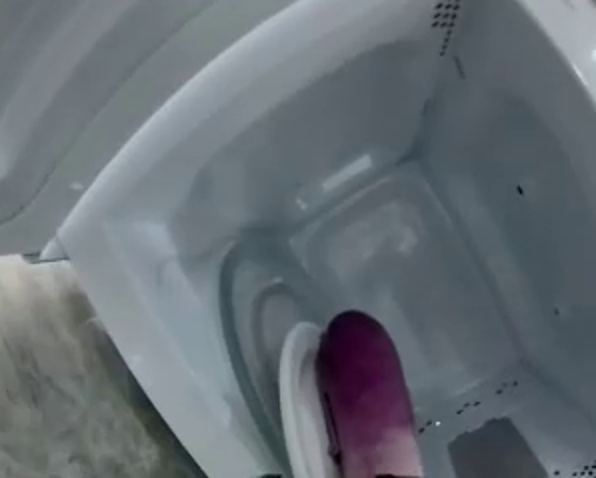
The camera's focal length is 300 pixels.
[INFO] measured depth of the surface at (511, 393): 9.8 in
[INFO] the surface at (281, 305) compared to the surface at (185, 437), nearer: the surface at (185, 437)
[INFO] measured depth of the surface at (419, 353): 12.6 in
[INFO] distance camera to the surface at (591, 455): 4.6 in
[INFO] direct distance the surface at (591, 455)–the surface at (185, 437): 10.6 in
